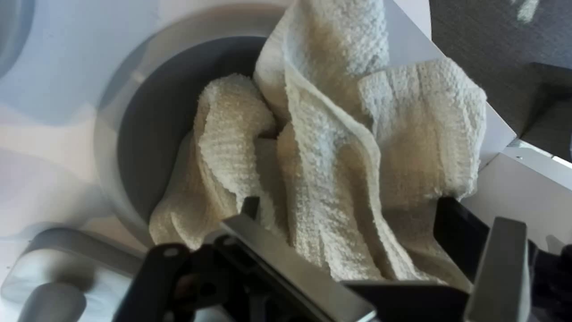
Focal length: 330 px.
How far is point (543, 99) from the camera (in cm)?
158.8
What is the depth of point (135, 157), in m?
0.17
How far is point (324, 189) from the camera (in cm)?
14.5
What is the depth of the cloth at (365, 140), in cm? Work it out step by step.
Real size ≈ 13.5 cm
Opposite edges: (194, 124), (478, 151)
Size in the image = √((478 − 194)² + (151 − 124)²) = 285 px
Distance from the camera = focal length × real size / size in the image = 330 × 13.5 / 285 = 15.6 cm
